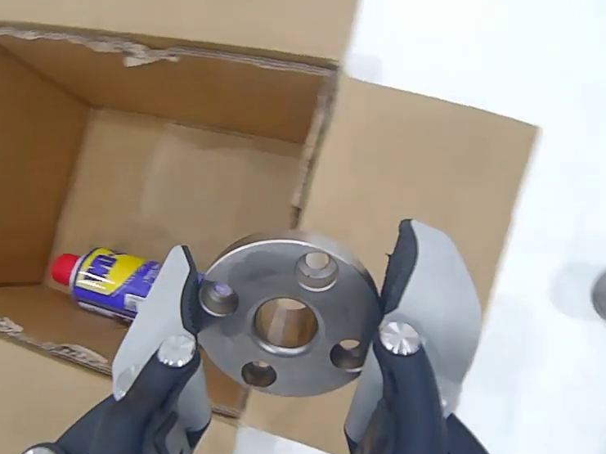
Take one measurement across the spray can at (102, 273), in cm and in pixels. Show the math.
Actual span ≈ 6.2 cm
Edges: (90, 311), (111, 250)
Span in pixels = √((111 − 90)² + (311 − 250)²) = 65 px
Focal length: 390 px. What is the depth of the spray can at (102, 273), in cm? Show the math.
Distance = focal length × actual span / span in pixels = 390 × 6.2 / 65 = 37.2 cm
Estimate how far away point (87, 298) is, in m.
0.371
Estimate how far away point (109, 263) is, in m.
0.371
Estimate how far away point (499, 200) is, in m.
0.229
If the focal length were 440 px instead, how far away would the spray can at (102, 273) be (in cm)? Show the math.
Distance = focal length × actual span / span in pixels = 440 × 6.2 / 65 = 42.0 cm
